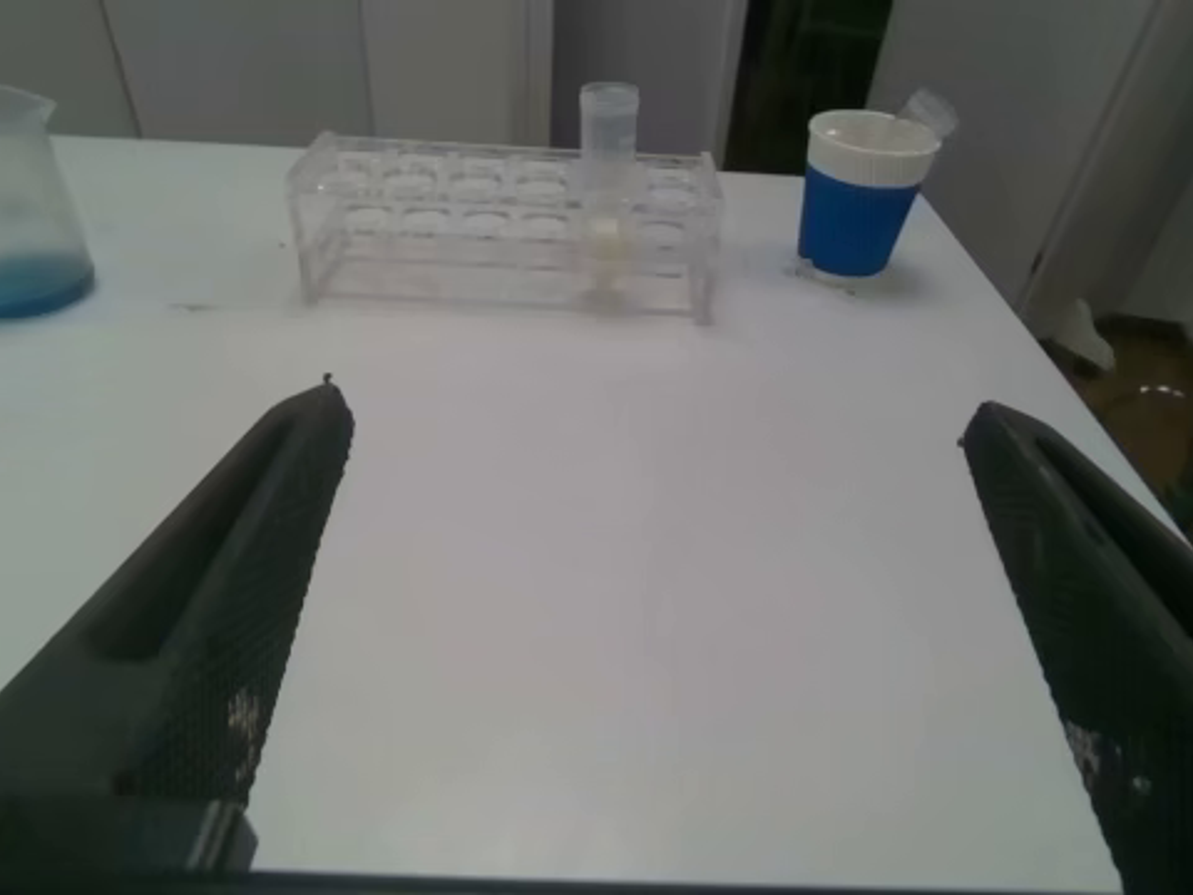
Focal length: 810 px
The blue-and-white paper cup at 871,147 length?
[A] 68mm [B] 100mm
B
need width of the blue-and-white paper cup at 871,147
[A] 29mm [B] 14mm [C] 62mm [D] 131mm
C
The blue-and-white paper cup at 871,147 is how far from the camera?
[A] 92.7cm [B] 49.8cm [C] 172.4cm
B
